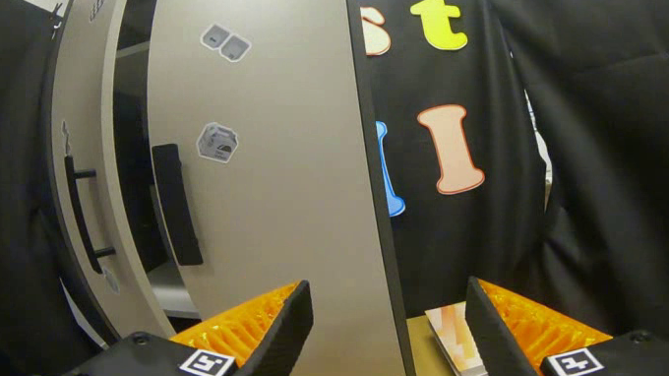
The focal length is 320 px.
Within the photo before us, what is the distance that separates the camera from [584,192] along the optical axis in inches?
28.36

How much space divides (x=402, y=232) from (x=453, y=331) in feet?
1.231

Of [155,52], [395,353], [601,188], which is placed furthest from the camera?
[601,188]

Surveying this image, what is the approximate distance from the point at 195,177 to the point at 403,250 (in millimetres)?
710

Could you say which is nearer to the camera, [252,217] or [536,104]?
[252,217]

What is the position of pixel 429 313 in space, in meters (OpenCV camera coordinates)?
(0.220, 0.362, 0.698)

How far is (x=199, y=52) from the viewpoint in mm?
308

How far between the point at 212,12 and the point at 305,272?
1.198ft

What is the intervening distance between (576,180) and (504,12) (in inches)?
29.93

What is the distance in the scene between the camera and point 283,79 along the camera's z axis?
32.3cm

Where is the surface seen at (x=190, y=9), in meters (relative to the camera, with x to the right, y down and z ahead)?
(-0.192, -0.237, 0.299)

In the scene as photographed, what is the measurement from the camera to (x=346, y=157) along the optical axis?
342 mm

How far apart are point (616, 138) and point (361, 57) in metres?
0.727

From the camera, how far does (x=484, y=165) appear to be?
3.104 feet

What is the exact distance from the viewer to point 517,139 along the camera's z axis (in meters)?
0.941

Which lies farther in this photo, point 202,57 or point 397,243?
point 397,243

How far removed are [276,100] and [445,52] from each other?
865mm

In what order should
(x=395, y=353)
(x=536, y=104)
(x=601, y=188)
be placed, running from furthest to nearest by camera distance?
(x=536, y=104), (x=601, y=188), (x=395, y=353)

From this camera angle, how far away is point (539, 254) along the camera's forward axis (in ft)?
3.172

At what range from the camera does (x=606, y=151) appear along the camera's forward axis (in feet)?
1.990

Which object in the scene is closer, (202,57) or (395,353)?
(202,57)

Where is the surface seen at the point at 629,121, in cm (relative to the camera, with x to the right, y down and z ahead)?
(70.4, -16.0, 48.8)

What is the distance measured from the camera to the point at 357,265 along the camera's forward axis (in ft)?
1.174
